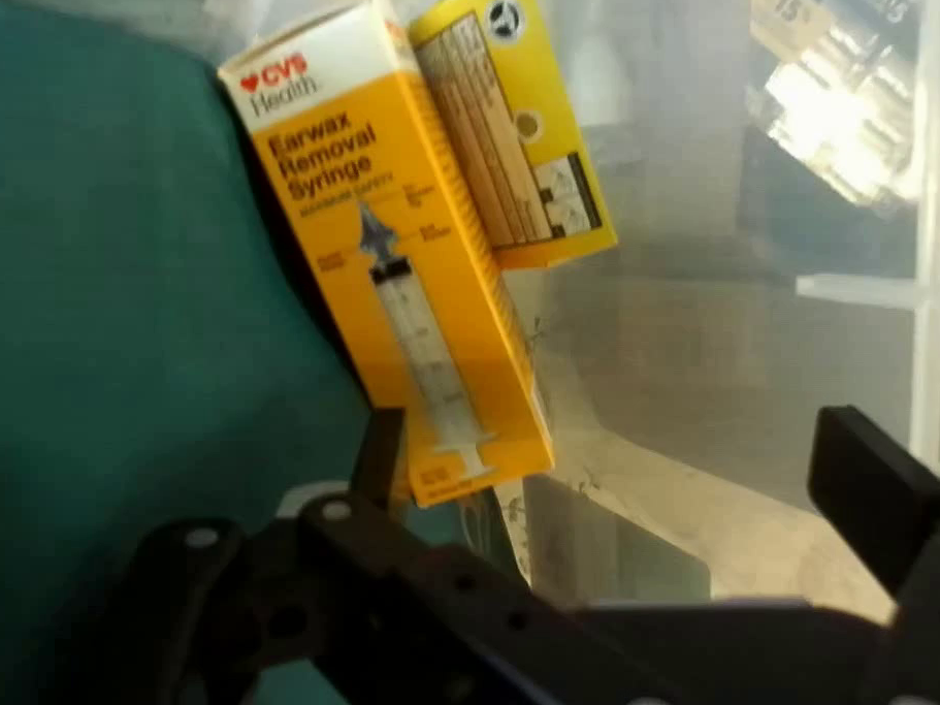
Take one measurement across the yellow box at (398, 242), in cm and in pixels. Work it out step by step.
True size ≈ 13.2 cm
Edge pixels: (298, 26), (508, 479)
Size in pixels = √((508 − 298)² + (479 − 26)²) = 499 px
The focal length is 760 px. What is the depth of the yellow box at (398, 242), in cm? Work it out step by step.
Depth = focal length × true size ÷ size in pixels = 760 × 13.2 ÷ 499 = 20.1 cm
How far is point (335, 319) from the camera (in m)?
0.208
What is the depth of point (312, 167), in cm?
19.7
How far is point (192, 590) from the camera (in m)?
0.096
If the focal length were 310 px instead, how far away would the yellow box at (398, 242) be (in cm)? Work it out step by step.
Depth = focal length × true size ÷ size in pixels = 310 × 13.2 ÷ 499 = 8.2 cm
